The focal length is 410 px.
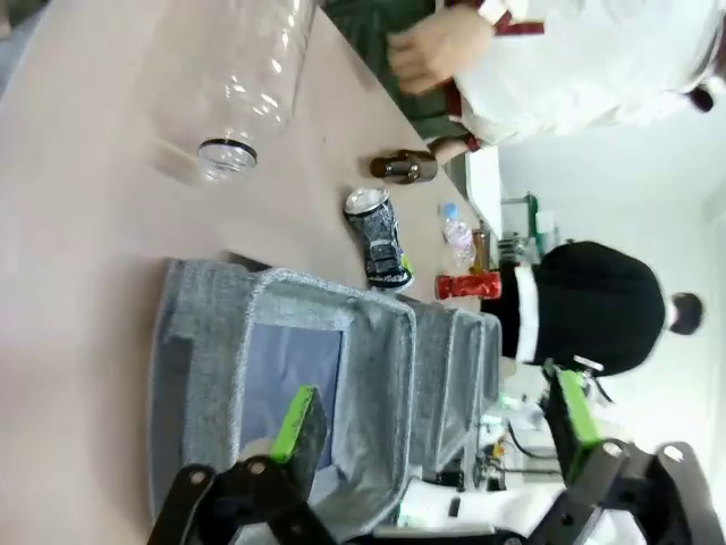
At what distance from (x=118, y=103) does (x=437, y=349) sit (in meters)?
0.43

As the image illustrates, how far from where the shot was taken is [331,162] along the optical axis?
0.46 metres

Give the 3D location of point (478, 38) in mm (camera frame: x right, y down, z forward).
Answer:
(141, -296, 433)

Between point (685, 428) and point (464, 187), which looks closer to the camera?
point (464, 187)

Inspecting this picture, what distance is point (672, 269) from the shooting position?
8.867 feet

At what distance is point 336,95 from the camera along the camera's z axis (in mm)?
467

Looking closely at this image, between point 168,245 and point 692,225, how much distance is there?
377.3cm

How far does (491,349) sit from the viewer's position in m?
1.05

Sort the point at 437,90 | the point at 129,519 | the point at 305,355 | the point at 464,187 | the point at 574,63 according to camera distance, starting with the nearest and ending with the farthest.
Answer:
the point at 129,519, the point at 305,355, the point at 574,63, the point at 437,90, the point at 464,187

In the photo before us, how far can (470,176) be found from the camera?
3.793ft

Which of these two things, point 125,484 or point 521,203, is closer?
point 125,484

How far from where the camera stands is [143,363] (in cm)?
24.3

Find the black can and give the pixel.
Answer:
[380, 239]

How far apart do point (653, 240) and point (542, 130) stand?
2.97 metres

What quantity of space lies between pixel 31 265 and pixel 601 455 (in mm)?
264

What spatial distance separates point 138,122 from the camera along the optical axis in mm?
235

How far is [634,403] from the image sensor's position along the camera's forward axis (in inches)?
107.86

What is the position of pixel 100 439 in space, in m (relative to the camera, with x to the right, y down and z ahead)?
(-0.165, 0.101, 0.207)
